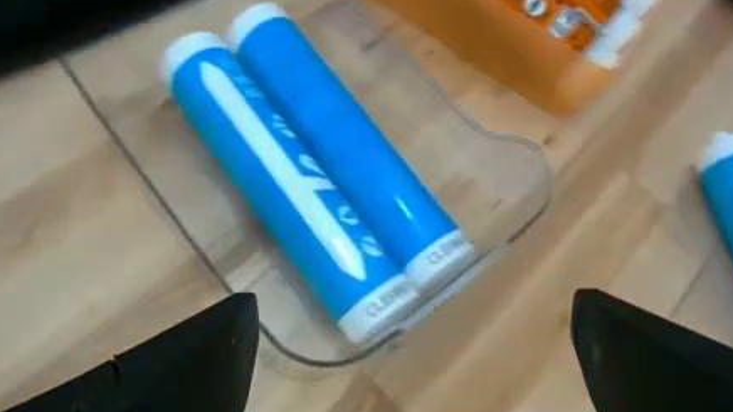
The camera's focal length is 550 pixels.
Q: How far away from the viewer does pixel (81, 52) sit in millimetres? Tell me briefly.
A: 393 mm from the camera.
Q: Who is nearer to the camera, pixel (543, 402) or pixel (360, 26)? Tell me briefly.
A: Pixel (543, 402), I think.
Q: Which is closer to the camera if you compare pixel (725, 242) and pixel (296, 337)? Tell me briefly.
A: Going with pixel (296, 337).
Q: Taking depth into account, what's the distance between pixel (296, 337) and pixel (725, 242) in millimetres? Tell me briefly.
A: Approximately 344 mm.
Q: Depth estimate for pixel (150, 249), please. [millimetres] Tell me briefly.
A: 338 mm or so.
